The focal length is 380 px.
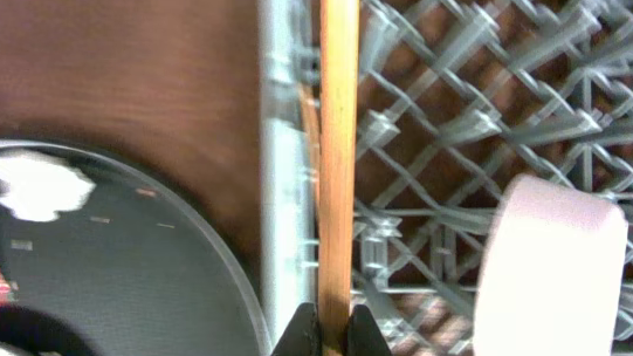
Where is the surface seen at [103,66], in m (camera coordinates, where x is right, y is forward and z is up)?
(-0.167, 0.301, 0.088)

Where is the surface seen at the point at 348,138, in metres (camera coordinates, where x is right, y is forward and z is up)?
(0.006, 0.077, 0.008)

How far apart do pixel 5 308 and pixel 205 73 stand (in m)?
0.236

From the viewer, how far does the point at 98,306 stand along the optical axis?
29.1 centimetres

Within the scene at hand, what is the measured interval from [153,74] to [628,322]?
402 millimetres

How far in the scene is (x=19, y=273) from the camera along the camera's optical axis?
292mm

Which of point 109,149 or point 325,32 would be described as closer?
point 325,32

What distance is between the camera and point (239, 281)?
28.9 centimetres

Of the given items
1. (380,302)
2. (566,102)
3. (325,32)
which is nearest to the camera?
(325,32)

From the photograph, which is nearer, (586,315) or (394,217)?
(586,315)

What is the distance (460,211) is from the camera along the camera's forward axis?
264mm

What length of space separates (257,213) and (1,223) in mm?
195

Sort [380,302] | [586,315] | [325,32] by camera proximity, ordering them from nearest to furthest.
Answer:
[325,32]
[586,315]
[380,302]

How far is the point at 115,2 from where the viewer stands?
30.3 centimetres

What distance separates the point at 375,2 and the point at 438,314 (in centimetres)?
23.6

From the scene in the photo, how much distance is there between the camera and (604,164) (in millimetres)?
278

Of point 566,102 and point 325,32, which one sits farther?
point 566,102

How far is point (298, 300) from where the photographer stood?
0.207 meters

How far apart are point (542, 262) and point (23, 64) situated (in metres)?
0.380

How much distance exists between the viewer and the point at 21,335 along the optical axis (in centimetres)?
29.0

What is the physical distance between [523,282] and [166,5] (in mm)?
312

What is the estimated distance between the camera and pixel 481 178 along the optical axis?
0.282 m

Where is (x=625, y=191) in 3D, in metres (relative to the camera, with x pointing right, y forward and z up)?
(0.232, 0.277, -0.010)
